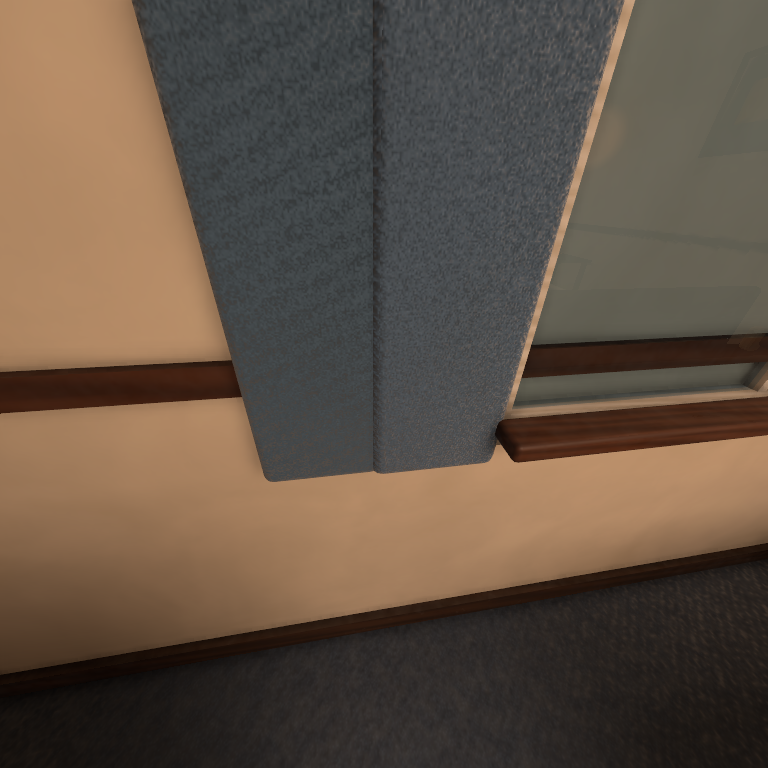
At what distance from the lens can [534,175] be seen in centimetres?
34.5

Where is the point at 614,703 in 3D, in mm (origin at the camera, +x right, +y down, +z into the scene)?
(709, 983, 923)

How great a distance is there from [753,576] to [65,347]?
2.322 meters

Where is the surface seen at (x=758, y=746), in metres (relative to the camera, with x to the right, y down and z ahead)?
(1.067, 1.033, 0.855)

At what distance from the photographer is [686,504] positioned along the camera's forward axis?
38.85 inches

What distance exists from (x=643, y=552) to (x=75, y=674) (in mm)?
1939

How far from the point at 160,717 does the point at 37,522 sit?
0.754 meters

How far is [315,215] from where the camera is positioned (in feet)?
1.118

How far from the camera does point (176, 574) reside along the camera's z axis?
0.764m

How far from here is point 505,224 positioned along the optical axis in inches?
14.48

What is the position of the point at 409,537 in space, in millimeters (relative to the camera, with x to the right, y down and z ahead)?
(71, 429, 838)

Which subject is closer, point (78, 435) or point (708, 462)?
point (78, 435)

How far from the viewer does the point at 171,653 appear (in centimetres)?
93.5

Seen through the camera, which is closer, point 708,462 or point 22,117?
point 22,117

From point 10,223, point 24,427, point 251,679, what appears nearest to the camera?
point 10,223

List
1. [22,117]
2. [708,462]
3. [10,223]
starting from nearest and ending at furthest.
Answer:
[22,117] < [10,223] < [708,462]

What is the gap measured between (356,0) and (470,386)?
441mm

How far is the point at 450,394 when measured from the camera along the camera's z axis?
493 millimetres

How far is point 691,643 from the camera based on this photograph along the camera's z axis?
3.456 feet

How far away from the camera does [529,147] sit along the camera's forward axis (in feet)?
1.082

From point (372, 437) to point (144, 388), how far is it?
37.0cm

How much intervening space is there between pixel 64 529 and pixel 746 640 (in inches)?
82.25
